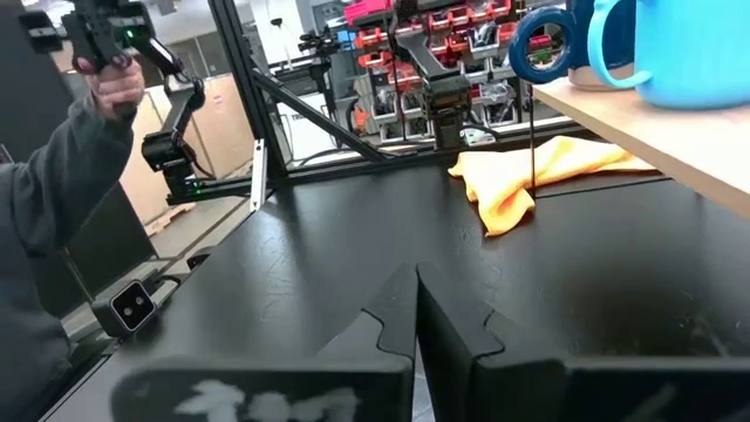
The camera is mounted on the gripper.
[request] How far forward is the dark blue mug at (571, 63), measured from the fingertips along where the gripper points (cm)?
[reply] 28.9 cm.
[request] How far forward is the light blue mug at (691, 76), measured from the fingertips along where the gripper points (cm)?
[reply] 15.9 cm.
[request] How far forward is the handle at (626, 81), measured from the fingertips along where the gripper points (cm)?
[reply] 17.7 cm.
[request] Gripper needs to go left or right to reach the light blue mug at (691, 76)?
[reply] Right.
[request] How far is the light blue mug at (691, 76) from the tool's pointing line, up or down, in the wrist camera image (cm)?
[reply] Up by 5.2 cm.
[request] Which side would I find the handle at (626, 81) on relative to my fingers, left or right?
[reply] Right.
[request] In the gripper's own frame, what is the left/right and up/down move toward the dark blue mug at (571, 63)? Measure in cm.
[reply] Right by 17.4 cm, up by 6.2 cm.
